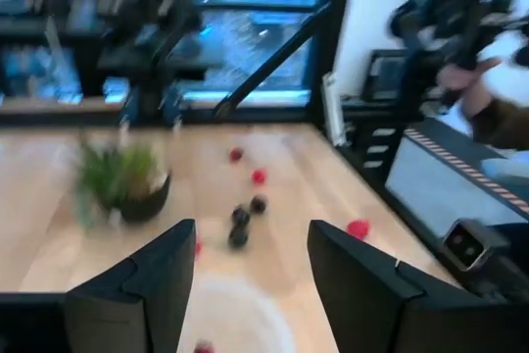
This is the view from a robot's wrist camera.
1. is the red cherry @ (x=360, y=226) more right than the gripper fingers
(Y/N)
Y
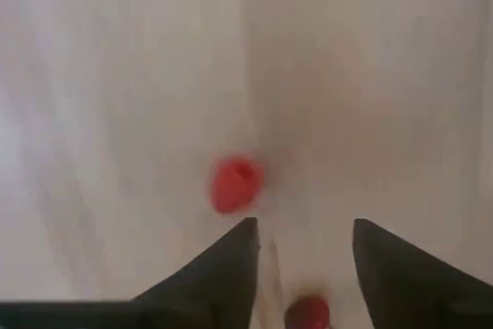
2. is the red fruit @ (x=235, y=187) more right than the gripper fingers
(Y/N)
N
